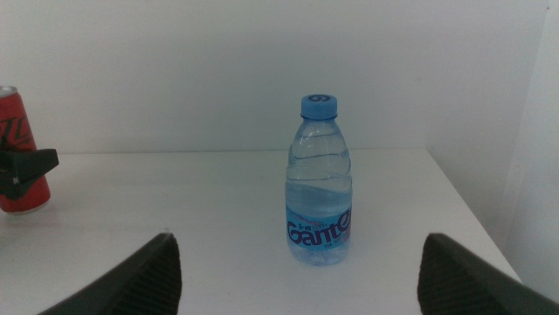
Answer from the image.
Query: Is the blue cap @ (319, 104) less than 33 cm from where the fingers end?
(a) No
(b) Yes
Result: b
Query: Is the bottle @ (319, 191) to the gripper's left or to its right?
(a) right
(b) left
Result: a
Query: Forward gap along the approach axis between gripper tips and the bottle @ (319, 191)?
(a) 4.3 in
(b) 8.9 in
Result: b
